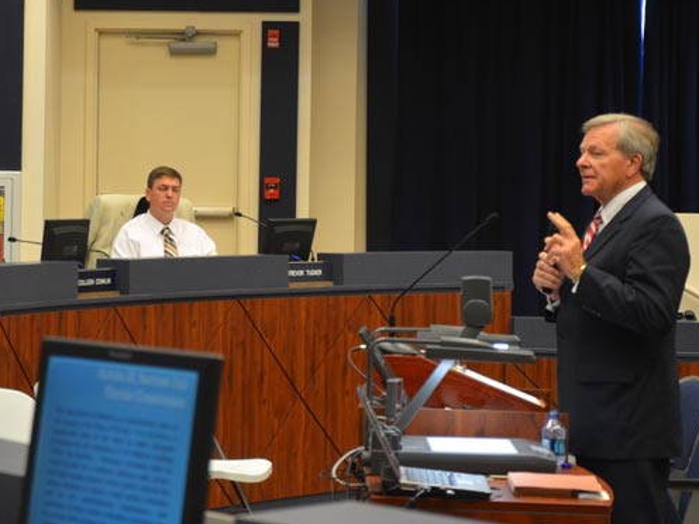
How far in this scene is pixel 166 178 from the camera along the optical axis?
6850 mm

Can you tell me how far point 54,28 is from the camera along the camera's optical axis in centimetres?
891

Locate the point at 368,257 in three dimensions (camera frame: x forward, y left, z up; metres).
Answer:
(6.43, -0.09, 0.02)

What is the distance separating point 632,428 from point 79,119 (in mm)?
6605

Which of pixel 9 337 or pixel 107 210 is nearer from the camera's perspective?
pixel 9 337

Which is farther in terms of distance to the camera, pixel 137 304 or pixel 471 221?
pixel 471 221

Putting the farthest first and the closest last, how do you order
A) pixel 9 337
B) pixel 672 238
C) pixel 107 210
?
pixel 107 210 > pixel 9 337 > pixel 672 238

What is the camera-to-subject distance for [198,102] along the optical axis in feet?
30.8

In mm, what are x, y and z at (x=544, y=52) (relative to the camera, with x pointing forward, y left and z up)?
(10430, -1484, 1592)

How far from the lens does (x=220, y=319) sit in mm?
5942

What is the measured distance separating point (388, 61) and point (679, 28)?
2.25 meters

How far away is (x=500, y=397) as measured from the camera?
11.9 ft

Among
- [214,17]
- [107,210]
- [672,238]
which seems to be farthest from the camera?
[214,17]

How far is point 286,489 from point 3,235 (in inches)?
128

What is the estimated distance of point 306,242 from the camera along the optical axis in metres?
6.77

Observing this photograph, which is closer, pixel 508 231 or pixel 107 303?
pixel 107 303

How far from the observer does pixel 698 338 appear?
603 centimetres

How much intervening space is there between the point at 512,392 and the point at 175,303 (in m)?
2.54

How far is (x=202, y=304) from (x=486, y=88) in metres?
5.06

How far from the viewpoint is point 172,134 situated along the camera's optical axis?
9.40 metres

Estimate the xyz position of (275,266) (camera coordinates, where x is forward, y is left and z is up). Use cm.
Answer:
(616, 33, -2)

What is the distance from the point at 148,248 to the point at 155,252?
0.13ft

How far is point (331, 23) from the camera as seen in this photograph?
9811mm
